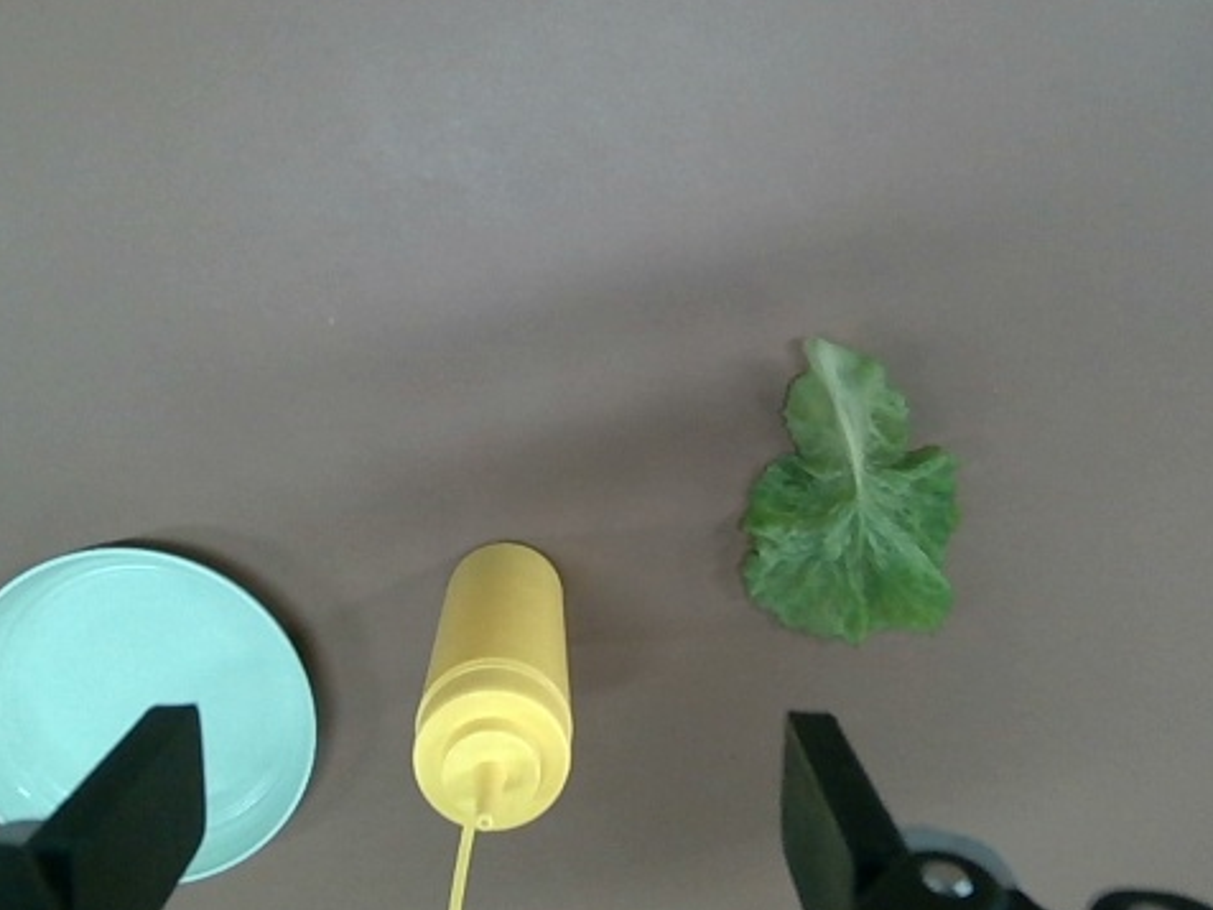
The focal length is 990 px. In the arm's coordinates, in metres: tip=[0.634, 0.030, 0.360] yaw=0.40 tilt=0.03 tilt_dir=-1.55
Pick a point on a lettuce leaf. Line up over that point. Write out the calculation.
Lettuce leaf: at (854, 513)
Spot straight below the gripper: (550, 388)
Offset right in the image ≈ 0.159 m
Offset up in the image ≈ -0.065 m
Image right, in the arm's axes = (cos(yaw), sin(yaw)) = (cos(0.40), sin(0.40)) = (0.921, 0.389)
Image up, in the arm's axes = (-sin(yaw), cos(yaw)) = (-0.389, 0.921)
Move = offset right × image right + offset up × image up = 0.159 × (0.921, 0.389) + (-0.065) × (-0.389, 0.921) = (0.172, 0.002) m
New position = tip + move = (0.634, 0.030) + (0.172, 0.002) = (0.806, 0.032) m
Length of the move = √(0.172² + 0.002²) = 0.172 m
Lined up before moving (within 0.02 m)? 0.172 ≥ 0.02, so no
